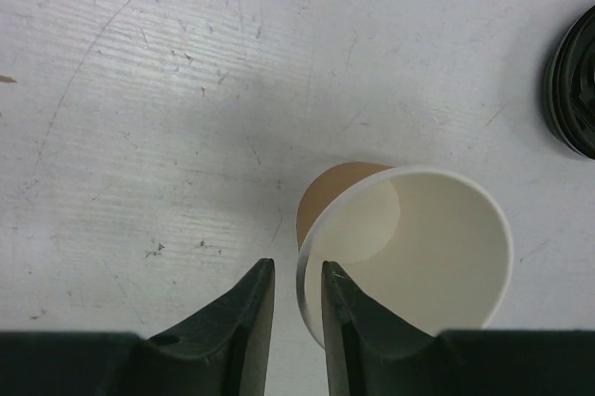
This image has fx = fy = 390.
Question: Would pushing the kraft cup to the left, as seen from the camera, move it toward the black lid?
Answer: No.

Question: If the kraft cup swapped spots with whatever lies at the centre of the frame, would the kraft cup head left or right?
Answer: Left.

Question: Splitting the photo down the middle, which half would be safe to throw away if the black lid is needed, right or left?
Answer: Left.

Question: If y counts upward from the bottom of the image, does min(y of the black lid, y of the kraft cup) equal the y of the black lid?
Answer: No.

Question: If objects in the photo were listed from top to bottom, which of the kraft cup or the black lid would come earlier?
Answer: The black lid.

